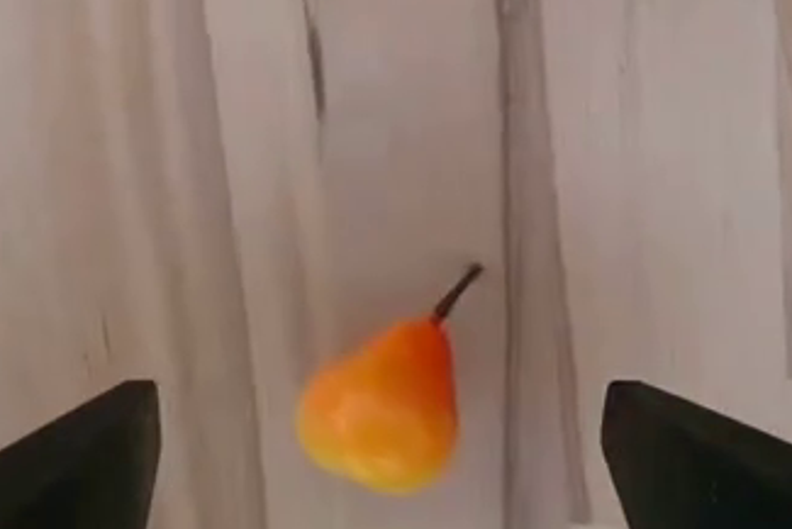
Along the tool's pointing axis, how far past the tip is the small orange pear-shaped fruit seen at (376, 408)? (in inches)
1.4 in
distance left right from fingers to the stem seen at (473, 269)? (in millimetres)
right 22 mm
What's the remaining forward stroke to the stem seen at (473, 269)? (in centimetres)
5.9 cm
